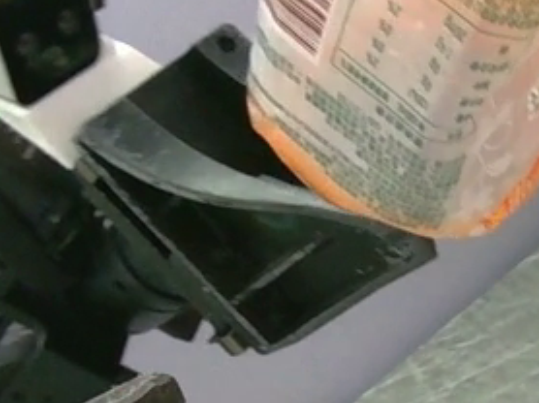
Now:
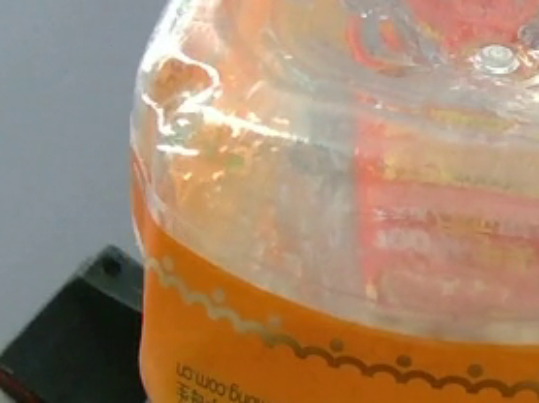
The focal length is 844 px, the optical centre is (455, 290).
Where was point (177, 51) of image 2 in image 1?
out of view
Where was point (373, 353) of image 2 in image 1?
out of view
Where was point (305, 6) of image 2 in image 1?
out of view
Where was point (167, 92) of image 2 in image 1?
out of view
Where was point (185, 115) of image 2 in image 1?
out of view
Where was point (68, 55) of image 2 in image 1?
out of view
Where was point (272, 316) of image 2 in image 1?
out of view
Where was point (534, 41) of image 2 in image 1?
out of view
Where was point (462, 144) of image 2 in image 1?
out of view
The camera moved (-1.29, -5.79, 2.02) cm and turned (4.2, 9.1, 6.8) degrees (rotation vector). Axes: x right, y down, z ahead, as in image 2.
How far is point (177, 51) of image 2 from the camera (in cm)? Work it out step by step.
Match in image 1: out of view, so can't triangulate
Depth by eye ≈ 7.6 cm
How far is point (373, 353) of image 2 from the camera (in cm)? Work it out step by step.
Match in image 1: out of view, so can't triangulate
Depth by eye ≈ 6.8 cm
